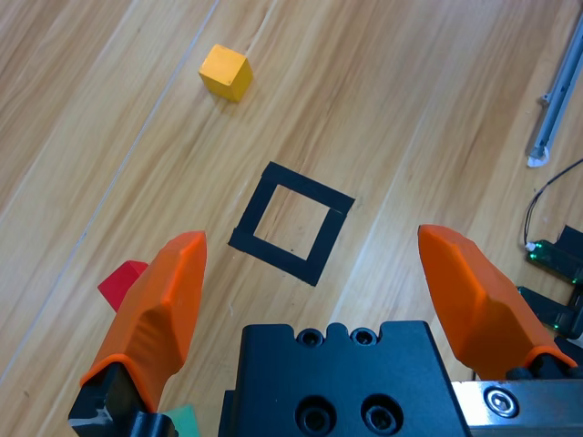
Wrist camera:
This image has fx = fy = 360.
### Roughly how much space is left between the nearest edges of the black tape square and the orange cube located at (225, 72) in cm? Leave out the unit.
8.0

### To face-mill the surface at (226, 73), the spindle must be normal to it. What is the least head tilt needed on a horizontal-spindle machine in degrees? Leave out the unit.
87

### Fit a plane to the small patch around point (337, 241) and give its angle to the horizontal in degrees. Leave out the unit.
0

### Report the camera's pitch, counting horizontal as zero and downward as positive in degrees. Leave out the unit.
78

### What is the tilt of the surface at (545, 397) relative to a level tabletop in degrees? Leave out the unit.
45

